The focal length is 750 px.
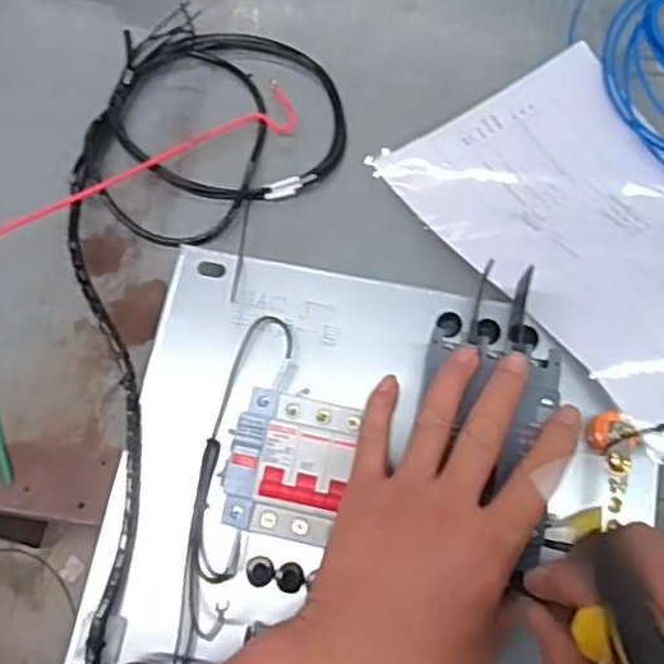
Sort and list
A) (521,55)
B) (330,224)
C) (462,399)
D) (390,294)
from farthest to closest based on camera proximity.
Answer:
1. (521,55)
2. (330,224)
3. (390,294)
4. (462,399)

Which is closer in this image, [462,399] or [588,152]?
[462,399]

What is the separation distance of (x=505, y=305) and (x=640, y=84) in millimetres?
241

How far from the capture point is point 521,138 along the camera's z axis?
0.583 metres

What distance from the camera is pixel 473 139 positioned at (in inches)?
22.88

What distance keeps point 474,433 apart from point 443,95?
32.7cm

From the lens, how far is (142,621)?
471 millimetres

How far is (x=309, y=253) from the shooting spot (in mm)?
542

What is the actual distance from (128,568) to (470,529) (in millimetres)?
230

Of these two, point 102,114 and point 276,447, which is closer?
point 276,447

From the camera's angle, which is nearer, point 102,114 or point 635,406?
point 635,406

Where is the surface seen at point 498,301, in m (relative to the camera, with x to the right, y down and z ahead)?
(0.111, -0.021, 0.496)

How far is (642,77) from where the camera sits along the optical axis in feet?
1.892

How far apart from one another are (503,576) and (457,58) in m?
0.430

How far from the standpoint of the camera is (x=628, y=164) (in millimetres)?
567

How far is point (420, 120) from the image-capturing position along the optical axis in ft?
1.933

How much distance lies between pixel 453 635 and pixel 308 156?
1.194ft

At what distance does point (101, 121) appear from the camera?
1.927ft

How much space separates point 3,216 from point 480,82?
15.35 inches

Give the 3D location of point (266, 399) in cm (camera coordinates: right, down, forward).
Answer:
(-3.7, 3.7, 44.1)

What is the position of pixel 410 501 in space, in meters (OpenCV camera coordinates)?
(0.038, 0.079, 0.367)

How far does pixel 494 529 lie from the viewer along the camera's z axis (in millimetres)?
360

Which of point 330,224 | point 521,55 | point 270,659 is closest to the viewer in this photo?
point 270,659
